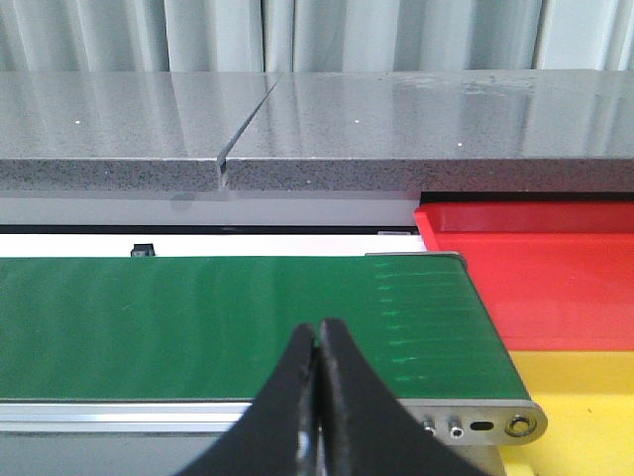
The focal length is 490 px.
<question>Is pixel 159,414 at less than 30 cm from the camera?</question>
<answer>Yes.</answer>
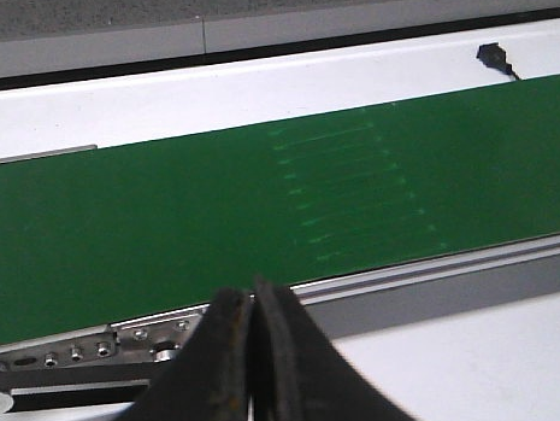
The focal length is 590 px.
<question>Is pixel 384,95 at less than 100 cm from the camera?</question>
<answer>Yes.</answer>
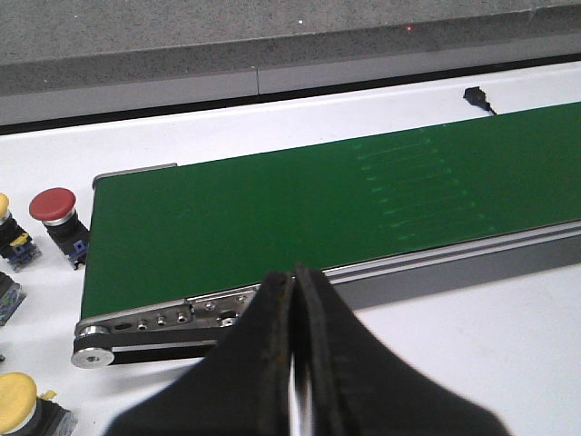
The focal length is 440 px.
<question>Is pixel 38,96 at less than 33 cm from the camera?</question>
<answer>No.</answer>
